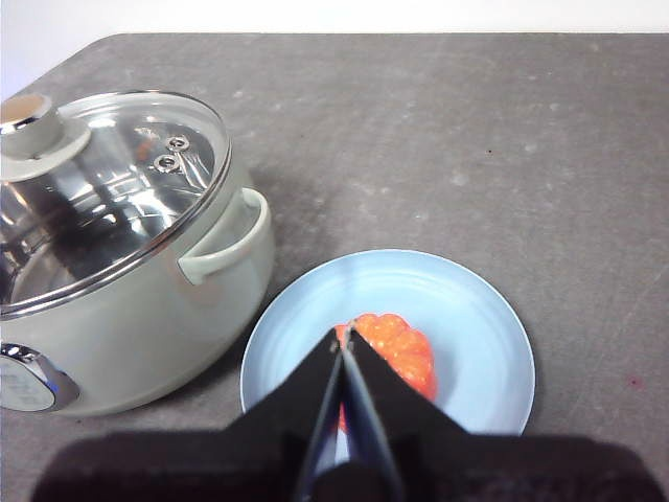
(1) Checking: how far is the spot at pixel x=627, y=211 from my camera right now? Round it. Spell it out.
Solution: Forty-one centimetres.
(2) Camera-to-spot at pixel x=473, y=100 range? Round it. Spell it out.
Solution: Fifty-seven centimetres.
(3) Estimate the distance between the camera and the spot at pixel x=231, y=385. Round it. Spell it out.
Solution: Thirty-six centimetres.
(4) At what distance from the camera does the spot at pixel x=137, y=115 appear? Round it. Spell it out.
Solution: Forty-one centimetres.
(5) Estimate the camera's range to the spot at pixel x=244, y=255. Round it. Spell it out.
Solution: Twenty-nine centimetres.
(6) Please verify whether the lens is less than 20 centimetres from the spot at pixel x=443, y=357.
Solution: No.
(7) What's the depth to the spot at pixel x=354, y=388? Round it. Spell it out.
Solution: Ten centimetres.
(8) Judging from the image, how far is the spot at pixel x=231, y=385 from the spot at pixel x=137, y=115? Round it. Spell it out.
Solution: Twenty-four centimetres.
